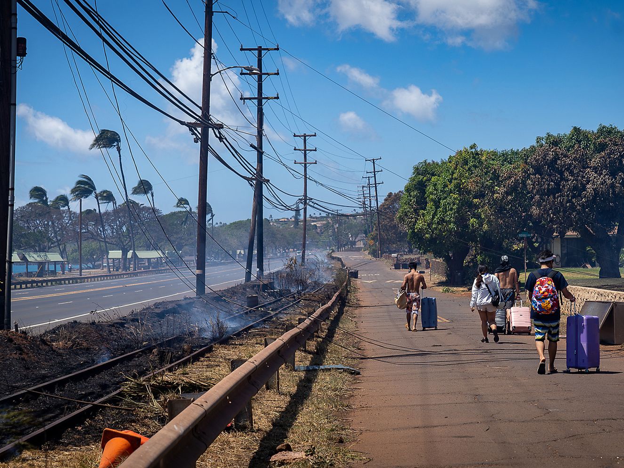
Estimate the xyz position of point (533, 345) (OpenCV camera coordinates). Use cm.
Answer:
(429, 216, 1283)

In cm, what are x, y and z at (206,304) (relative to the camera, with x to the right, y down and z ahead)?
(-367, 245, 2310)

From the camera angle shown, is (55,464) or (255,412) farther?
(255,412)

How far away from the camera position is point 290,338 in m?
9.38

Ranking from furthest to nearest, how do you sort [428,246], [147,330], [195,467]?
[428,246], [147,330], [195,467]

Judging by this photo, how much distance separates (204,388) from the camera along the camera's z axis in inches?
315

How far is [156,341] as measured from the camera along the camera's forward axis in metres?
14.1

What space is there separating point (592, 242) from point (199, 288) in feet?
77.8

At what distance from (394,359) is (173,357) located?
391 cm

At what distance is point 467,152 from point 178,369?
37206 mm

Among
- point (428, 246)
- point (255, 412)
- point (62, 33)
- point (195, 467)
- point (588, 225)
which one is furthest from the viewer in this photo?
point (428, 246)

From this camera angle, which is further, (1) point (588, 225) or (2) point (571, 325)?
(1) point (588, 225)

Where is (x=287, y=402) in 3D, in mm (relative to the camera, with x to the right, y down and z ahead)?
(-293, 2010, 7929)

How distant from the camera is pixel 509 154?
49423 millimetres

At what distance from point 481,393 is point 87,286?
155ft

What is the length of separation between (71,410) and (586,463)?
551cm

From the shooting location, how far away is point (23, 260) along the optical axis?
249 feet

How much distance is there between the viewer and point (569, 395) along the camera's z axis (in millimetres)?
7484

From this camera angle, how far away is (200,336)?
14.8m

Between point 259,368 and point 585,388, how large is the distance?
394 cm

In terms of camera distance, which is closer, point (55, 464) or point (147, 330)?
point (55, 464)

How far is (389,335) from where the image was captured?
52.4 ft

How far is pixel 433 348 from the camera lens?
41.8 ft
